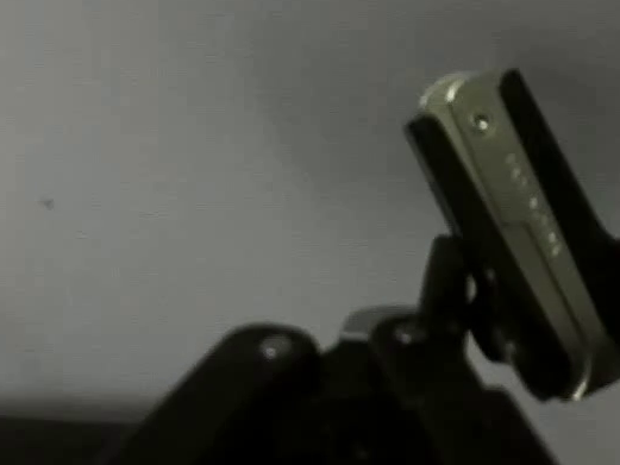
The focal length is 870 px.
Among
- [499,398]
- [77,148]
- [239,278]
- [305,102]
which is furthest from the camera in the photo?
[239,278]

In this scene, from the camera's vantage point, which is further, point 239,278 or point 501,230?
point 239,278

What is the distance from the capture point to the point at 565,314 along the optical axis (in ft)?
0.485

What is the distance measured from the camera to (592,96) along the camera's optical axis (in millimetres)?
154

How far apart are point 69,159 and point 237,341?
0.295ft

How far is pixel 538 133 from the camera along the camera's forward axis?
0.144 meters

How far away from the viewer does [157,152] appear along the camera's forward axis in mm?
188

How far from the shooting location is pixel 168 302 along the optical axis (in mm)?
230

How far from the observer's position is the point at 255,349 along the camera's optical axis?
4.73 inches

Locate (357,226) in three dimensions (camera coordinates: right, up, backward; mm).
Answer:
(11, 1, -194)

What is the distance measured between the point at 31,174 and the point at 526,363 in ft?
0.388

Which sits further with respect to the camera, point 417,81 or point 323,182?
point 323,182

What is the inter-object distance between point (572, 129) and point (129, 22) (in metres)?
0.085

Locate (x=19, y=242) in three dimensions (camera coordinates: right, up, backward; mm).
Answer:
(-71, -2, -223)

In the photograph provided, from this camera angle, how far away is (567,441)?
0.812 ft

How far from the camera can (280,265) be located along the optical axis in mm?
209

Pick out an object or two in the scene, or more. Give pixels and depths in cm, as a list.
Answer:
- stapler remover (528, 214): 14.5 cm
